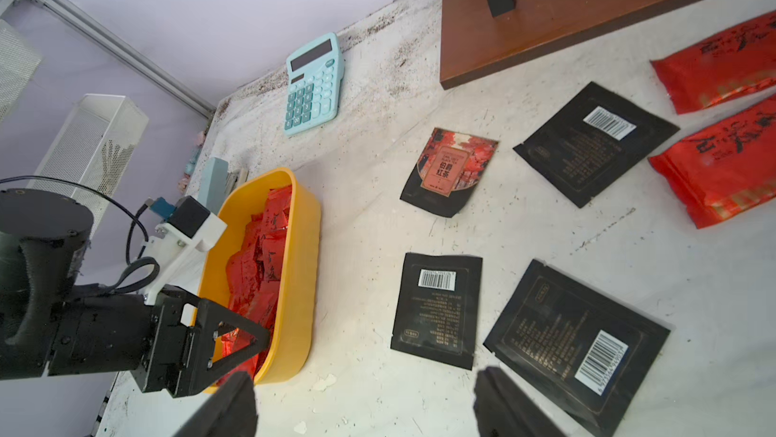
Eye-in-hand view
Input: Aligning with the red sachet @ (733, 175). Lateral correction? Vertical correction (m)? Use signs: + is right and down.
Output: (+0.238, -0.011)
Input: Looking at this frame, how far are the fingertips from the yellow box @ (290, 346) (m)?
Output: 0.247
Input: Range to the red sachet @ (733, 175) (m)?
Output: 0.205
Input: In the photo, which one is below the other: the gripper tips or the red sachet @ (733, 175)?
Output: the gripper tips
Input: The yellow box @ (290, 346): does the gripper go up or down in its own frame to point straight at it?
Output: down
